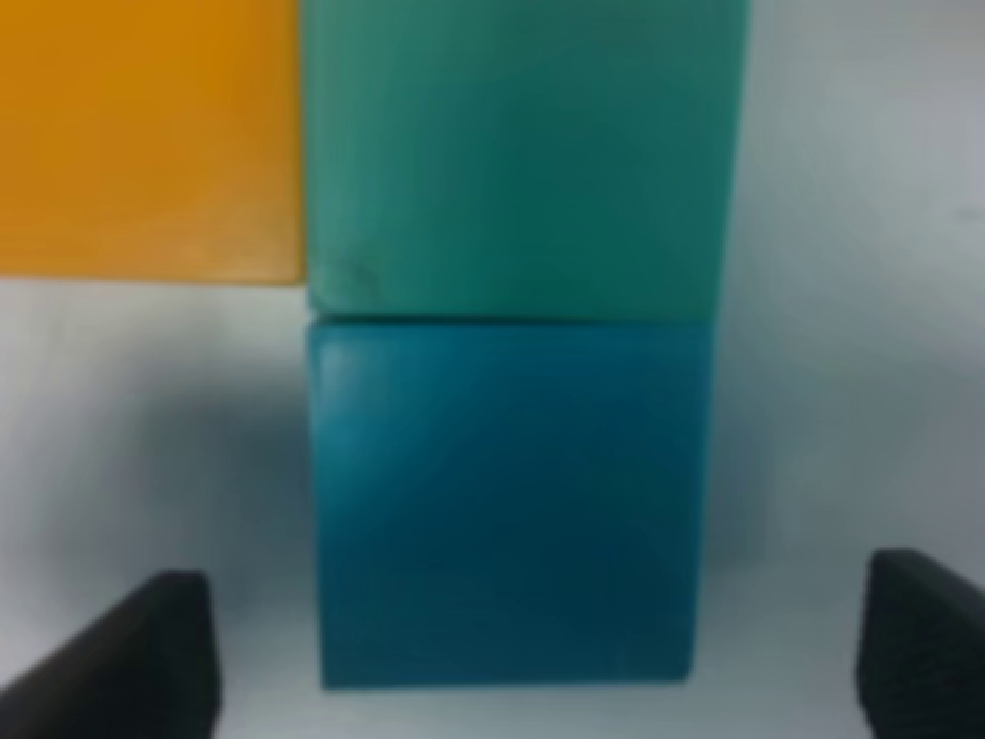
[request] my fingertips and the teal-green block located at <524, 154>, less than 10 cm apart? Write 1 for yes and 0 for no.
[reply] 1
